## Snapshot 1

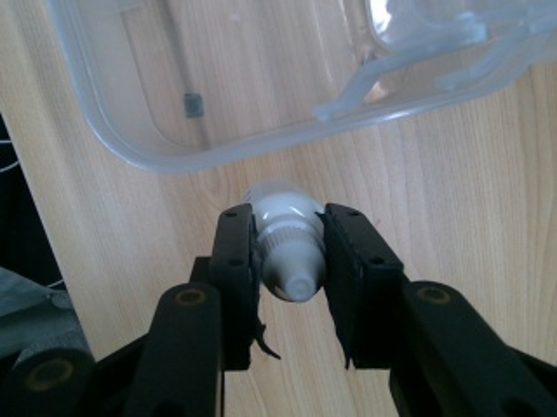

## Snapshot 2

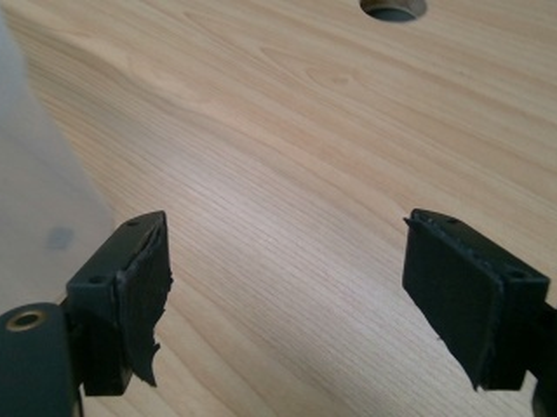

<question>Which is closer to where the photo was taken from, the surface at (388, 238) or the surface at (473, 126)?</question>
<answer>the surface at (388, 238)</answer>
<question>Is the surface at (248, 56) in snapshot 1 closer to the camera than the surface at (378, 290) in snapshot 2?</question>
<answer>nope</answer>
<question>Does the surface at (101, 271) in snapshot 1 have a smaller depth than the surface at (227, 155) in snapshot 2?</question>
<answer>nope</answer>
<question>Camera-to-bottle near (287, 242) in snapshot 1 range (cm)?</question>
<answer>9.5 centimetres</answer>
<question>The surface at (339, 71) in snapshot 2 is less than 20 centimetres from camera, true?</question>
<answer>nope</answer>
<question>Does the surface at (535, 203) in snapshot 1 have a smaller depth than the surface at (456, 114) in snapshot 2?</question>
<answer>nope</answer>
